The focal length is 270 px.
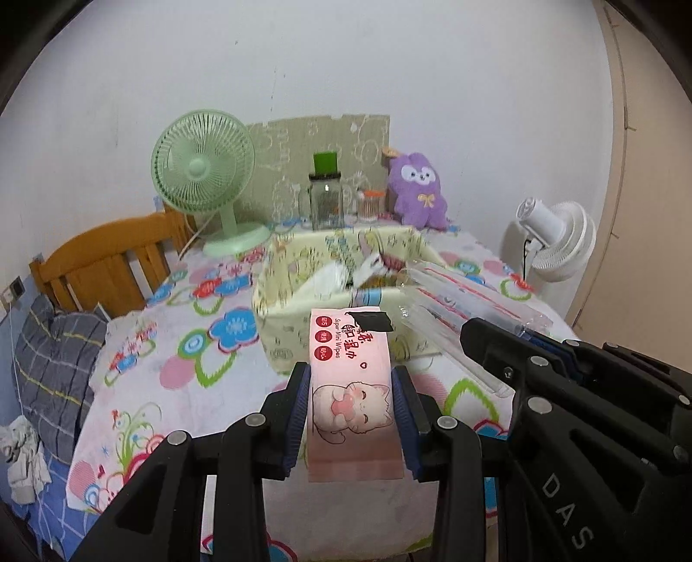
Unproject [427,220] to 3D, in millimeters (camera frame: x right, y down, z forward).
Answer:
(187, -196, 597)

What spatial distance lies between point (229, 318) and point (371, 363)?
0.30 metres

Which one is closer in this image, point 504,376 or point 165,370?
point 504,376

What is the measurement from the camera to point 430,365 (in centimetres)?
28.2

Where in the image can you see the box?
(286, 298)

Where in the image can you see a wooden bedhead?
(108, 264)

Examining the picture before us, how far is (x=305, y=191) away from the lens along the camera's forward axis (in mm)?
664

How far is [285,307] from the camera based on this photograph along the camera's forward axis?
21.9 cm

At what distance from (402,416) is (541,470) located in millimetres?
57

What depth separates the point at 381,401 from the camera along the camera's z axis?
109mm

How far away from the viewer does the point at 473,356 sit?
0.11 meters

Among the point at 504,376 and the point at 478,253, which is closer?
the point at 504,376

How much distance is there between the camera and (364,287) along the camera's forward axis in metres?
0.29

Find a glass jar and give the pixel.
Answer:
[327, 201]

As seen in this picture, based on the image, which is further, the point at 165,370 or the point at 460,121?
the point at 460,121

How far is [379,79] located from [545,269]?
2.363 feet

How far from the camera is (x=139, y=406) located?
0.753 ft

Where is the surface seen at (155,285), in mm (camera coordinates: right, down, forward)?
(-633, -54, 706)

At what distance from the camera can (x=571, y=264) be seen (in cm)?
56.6

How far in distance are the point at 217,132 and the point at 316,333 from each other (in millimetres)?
448

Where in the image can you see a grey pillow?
[52, 368]

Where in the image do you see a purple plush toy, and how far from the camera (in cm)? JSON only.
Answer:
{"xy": [418, 190], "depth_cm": 58.0}

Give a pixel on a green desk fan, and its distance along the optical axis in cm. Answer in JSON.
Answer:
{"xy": [203, 173], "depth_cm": 39.1}
